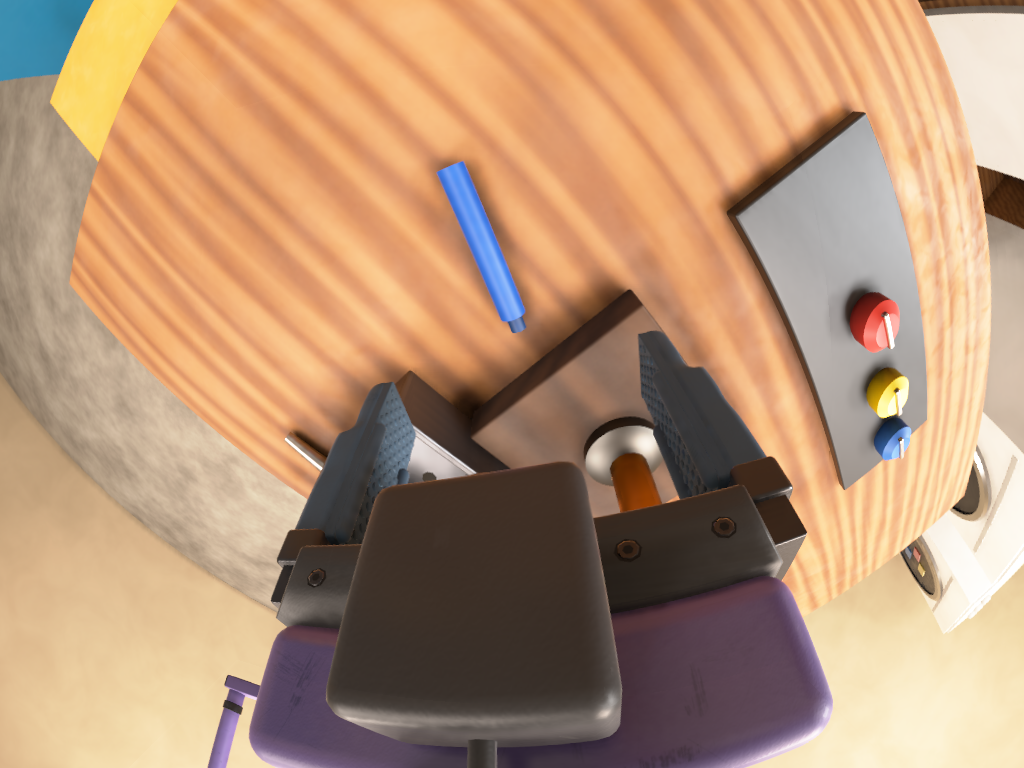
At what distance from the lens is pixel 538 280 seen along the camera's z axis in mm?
242

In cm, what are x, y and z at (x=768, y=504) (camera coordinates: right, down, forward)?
(5.5, 2.6, 7.3)

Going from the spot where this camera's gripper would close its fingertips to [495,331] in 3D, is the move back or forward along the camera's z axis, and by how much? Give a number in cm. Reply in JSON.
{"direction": "forward", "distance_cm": 10.2}

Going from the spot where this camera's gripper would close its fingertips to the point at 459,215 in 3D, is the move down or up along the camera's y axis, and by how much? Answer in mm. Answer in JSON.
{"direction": "up", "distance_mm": 93}

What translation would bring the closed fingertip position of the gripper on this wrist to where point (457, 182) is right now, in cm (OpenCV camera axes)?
(-3.2, -10.7, 3.7)

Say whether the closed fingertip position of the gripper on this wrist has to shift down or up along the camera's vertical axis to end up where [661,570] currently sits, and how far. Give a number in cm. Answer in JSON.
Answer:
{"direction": "down", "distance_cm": 2.9}

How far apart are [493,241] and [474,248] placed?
0.037 feet

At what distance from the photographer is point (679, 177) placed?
20.5 cm

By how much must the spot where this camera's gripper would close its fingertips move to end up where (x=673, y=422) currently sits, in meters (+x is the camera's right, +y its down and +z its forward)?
(0.042, 0.009, -0.051)

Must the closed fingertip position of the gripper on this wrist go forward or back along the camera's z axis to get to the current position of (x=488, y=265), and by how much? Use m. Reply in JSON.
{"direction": "forward", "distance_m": 0.063}

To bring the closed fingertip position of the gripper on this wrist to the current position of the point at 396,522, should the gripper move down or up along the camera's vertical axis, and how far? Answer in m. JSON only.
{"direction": "down", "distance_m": 0.017}

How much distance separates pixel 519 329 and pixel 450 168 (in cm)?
10.3

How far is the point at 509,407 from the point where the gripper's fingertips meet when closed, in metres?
0.099

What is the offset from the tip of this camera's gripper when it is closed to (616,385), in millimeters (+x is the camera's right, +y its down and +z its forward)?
(62, 0, 89)

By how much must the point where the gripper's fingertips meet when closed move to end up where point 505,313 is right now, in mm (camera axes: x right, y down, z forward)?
(-7, -43, 79)

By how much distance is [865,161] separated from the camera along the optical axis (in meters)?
0.171

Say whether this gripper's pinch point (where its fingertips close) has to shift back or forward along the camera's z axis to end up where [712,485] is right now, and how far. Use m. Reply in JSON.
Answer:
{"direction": "back", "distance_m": 0.074}

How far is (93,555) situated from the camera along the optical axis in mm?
1403

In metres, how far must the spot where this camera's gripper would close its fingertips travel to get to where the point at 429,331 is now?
0.121
